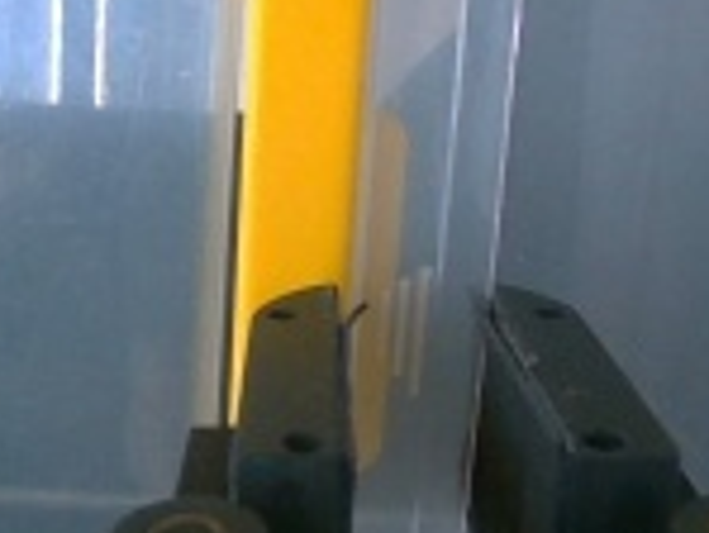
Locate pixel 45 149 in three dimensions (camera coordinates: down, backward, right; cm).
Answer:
(-1.9, -17.0, -5.1)

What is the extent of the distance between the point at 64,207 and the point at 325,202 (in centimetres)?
9.2

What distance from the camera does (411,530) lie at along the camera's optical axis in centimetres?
9.0

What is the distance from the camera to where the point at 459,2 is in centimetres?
9.6

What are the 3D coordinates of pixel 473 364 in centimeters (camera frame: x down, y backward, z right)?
(0.8, -8.9, 1.0)

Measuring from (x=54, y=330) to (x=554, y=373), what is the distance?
0.380ft

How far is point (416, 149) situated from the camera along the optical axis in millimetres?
93

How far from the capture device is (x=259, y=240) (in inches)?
3.78

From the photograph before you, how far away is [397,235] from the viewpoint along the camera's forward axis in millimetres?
90

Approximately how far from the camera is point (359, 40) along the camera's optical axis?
0.102 meters

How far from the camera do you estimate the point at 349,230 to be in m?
0.091

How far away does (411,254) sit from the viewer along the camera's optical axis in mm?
90

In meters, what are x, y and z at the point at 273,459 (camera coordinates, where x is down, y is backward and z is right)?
(0.013, -0.070, -0.006)

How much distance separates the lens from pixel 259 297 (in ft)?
0.301
